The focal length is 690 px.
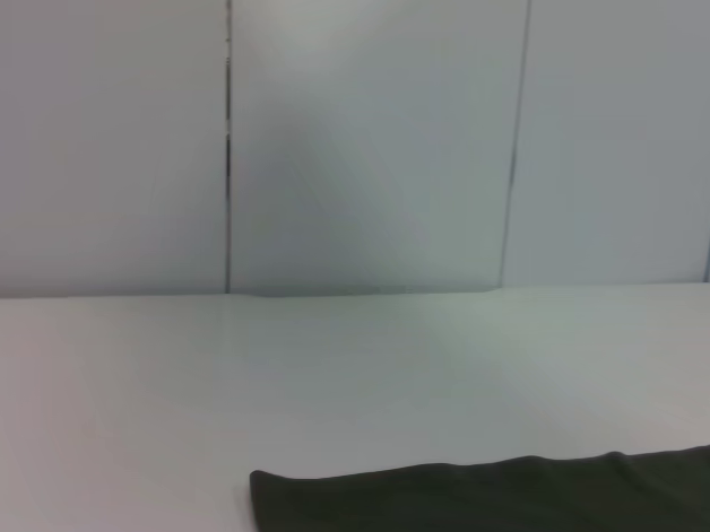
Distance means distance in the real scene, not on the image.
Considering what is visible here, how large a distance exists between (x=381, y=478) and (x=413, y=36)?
569mm

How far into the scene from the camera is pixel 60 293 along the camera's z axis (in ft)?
2.744

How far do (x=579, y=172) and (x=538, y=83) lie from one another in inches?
5.55

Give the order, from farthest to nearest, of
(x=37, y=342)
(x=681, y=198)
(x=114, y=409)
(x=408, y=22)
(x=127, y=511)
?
(x=681, y=198), (x=408, y=22), (x=37, y=342), (x=114, y=409), (x=127, y=511)

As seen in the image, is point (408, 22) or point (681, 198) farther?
point (681, 198)

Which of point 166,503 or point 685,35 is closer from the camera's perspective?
point 166,503

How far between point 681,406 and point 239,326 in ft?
1.460

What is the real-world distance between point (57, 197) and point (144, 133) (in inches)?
4.91

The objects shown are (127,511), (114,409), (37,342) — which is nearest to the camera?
(127,511)

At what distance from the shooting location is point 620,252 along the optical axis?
1.021 m

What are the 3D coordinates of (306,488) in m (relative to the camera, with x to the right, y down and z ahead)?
(-0.031, 0.144, 0.447)

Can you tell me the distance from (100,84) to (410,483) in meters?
0.577

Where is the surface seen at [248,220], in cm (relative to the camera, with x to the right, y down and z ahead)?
(-13.4, -5.7, 86.3)

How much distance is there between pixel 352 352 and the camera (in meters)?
0.700

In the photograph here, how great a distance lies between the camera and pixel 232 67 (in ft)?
2.648

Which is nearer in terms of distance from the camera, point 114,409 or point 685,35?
point 114,409

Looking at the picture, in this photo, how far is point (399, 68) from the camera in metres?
0.849

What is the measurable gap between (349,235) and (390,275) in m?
0.079

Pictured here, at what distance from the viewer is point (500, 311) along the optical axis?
0.875 metres

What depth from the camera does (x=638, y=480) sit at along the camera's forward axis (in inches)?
18.93

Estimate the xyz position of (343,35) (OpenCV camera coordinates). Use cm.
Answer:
(-1.4, -27.4, 82.5)

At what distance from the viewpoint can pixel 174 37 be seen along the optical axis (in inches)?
30.92

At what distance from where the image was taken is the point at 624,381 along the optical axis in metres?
0.665
